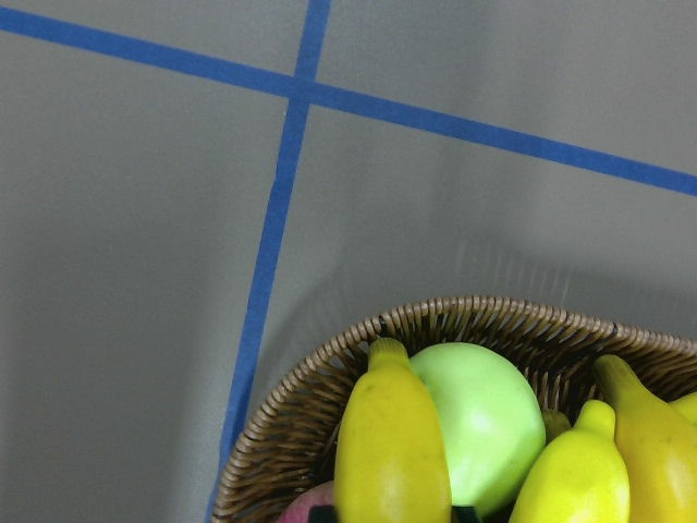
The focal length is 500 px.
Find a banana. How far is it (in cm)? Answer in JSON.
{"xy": [390, 471], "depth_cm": 14.3}
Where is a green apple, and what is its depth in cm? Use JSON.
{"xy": [490, 414], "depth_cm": 17.6}
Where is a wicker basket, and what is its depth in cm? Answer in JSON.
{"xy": [281, 457], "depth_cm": 21.8}
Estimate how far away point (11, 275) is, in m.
0.232
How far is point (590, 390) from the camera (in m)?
0.235
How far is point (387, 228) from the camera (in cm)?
24.5
